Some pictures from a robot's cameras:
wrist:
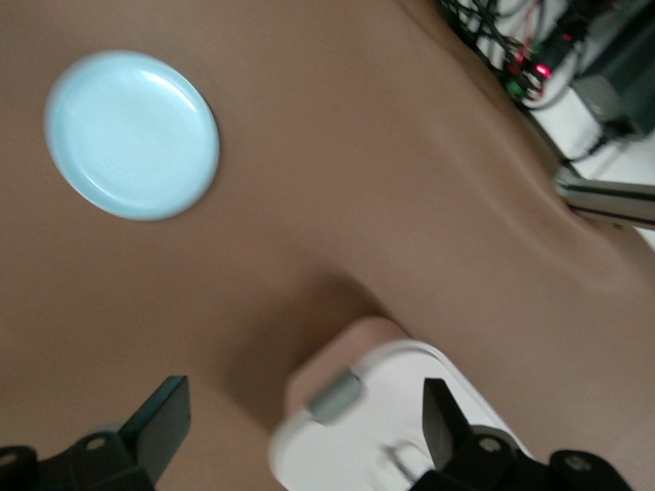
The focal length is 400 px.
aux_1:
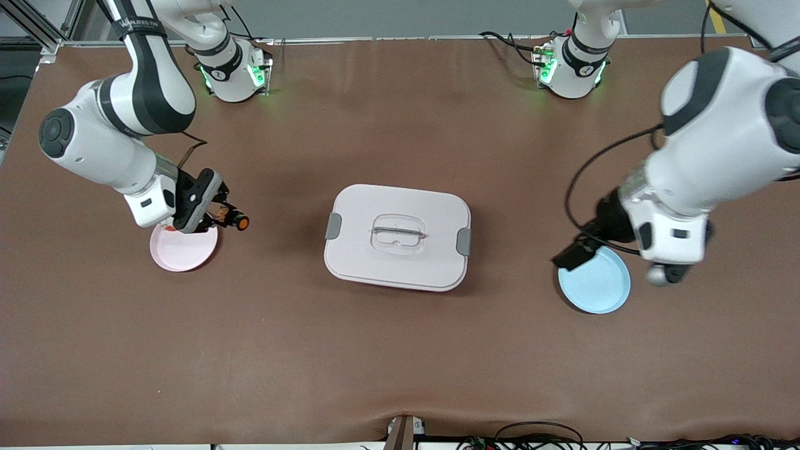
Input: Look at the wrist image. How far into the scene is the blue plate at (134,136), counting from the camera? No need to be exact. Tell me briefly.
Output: I'd estimate 47 centimetres.
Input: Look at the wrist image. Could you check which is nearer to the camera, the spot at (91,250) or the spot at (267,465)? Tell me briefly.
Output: I'd say the spot at (91,250).
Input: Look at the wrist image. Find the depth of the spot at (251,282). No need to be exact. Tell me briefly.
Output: Around 54 centimetres.
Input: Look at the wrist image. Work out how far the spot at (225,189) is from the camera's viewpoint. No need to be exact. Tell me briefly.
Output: Close to 51 centimetres.
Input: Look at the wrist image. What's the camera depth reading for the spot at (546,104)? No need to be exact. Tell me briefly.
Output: Looks like 54 centimetres.
